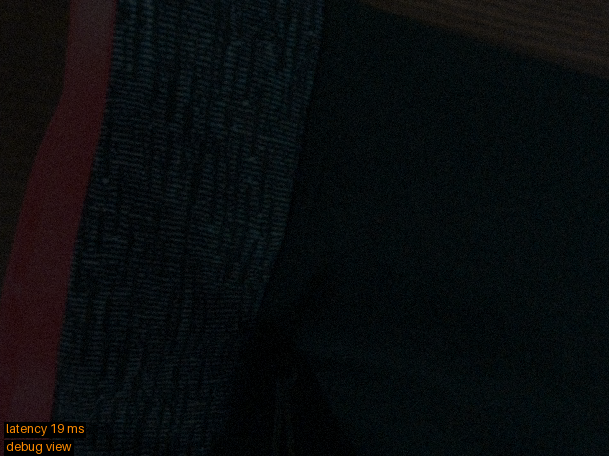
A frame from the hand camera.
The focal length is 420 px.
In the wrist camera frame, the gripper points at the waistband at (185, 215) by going up.
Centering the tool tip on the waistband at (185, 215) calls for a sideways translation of 1 inch to the left.
